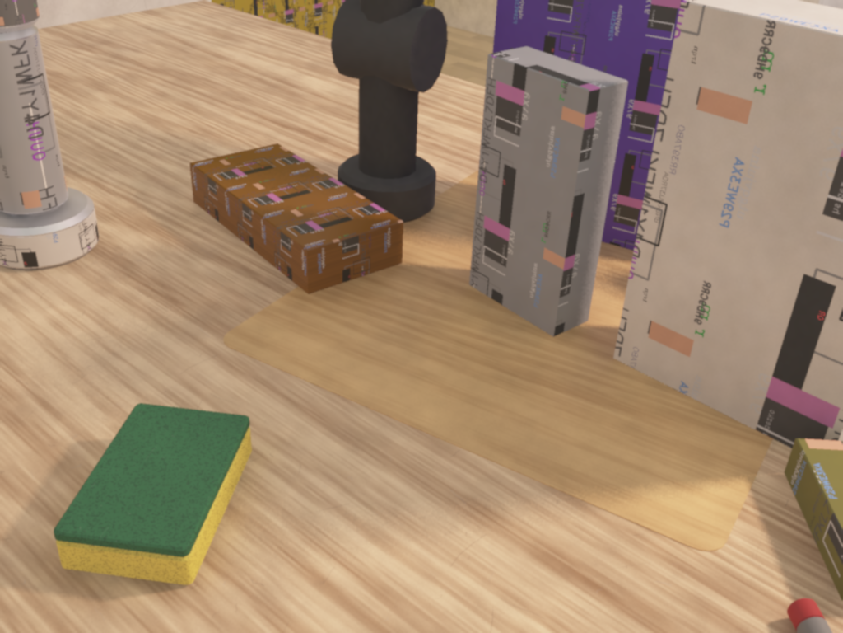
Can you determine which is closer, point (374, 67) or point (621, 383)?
point (621, 383)

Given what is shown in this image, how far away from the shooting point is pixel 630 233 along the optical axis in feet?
2.388

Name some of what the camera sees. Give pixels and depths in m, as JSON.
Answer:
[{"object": "sponge", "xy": [156, 494], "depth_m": 0.437}, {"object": "can", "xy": [49, 236], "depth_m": 0.654}]

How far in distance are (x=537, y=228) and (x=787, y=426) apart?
0.649ft

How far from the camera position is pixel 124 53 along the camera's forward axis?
1138mm

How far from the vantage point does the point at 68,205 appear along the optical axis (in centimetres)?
68.3

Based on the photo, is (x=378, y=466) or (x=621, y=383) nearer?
(x=378, y=466)

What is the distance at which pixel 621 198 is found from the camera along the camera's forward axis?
0.717m

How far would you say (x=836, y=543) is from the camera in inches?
17.31

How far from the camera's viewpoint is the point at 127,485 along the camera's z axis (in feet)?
1.450

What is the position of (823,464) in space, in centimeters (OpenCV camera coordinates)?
(21.5, 7.9, 47.7)

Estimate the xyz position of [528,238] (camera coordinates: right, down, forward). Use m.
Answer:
(0.072, -0.053, 0.606)

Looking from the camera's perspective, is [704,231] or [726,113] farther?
[704,231]

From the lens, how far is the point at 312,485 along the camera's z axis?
485 millimetres

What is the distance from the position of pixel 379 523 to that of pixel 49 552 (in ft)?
0.532

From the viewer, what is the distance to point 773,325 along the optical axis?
506mm

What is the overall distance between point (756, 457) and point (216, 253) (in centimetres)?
42.1

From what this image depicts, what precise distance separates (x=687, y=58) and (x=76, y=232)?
450 mm
